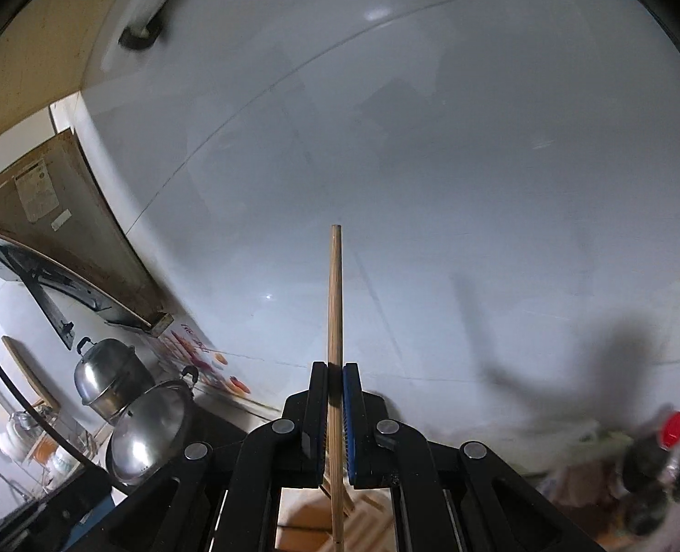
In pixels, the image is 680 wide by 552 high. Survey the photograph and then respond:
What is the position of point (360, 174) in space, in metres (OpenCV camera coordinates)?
(0.012, -0.061, 0.161)

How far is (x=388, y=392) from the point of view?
11.34 inches

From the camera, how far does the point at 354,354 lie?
0.27m

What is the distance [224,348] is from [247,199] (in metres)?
0.31

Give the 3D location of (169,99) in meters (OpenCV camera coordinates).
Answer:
(-0.147, -0.159, 0.179)

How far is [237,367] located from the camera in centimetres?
46.8

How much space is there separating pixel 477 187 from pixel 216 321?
1.217ft

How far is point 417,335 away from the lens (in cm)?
21.9

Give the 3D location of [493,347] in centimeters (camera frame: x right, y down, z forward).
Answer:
(11.8, 5.3, 18.9)

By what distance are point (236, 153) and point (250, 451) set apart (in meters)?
0.20

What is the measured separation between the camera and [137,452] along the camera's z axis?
1.339 feet

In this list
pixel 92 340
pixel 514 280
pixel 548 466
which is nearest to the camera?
pixel 514 280

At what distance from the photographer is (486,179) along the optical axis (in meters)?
0.13

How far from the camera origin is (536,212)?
0.12 metres

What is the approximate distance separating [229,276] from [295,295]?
8.6 centimetres

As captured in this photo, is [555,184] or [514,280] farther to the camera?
[514,280]

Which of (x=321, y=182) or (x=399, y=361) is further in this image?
(x=399, y=361)

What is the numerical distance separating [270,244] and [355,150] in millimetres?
113

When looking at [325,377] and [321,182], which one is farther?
[321,182]

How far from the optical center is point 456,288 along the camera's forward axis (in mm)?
177

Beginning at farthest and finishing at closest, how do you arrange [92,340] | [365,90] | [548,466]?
1. [92,340]
2. [548,466]
3. [365,90]

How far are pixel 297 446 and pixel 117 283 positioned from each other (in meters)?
0.46

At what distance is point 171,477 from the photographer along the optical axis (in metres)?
0.04
